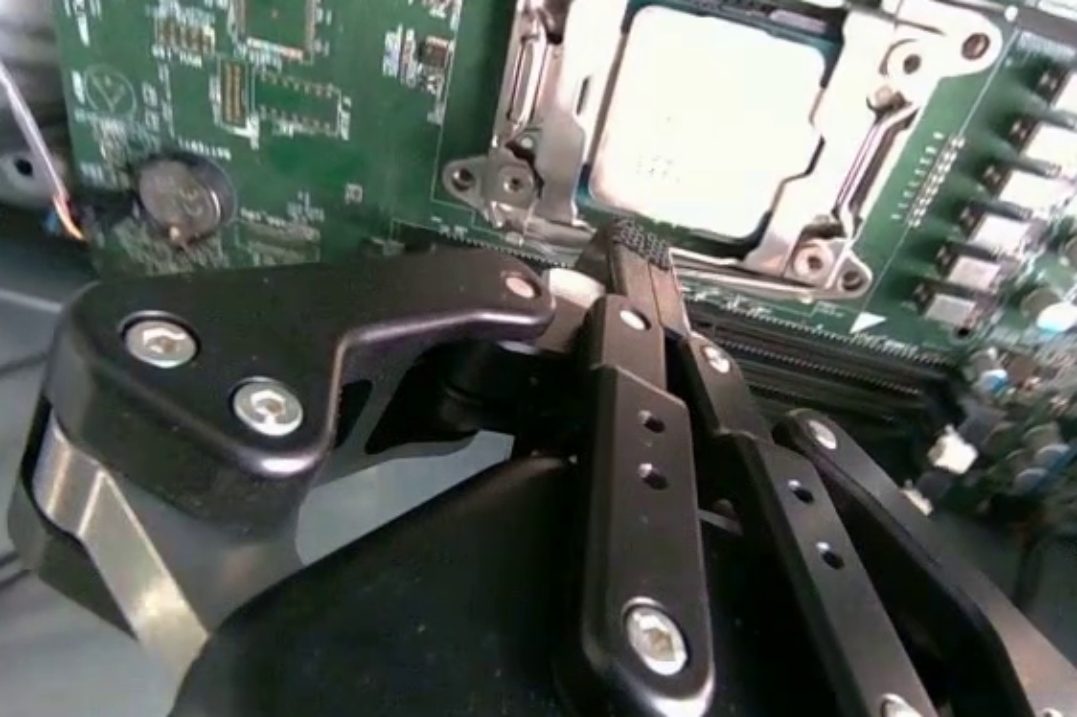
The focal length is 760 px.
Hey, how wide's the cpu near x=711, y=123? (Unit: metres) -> 0.044 metres.
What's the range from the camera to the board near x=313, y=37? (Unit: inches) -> 6.4 inches.
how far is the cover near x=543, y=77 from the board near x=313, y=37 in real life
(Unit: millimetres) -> 51 millimetres.
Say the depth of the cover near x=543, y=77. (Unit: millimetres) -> 154 millimetres.
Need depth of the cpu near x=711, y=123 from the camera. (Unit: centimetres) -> 15.4 centimetres.
